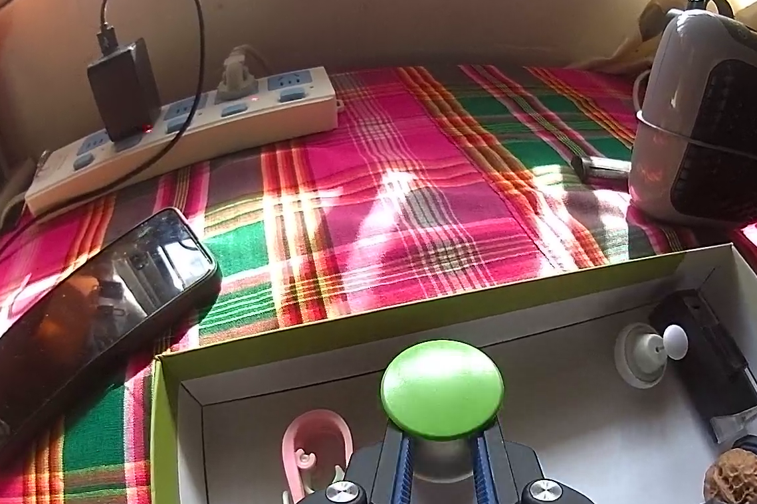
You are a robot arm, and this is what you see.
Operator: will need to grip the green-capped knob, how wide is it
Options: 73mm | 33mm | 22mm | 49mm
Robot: 33mm
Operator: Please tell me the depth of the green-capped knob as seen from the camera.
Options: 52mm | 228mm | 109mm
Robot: 109mm
